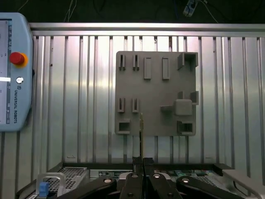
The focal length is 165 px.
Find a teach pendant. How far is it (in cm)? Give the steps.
Location: (13, 70)
Opposite edges: (16, 12), (16, 131)
Apparent size = 131 - 12 = 119 px
Real size ≈ 29.4 cm
Distance = focal length × real size / apparent size = 165 × 29.4 / 119 = 40.8 cm
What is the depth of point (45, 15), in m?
1.31
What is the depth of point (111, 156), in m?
0.42
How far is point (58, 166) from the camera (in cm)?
38.9
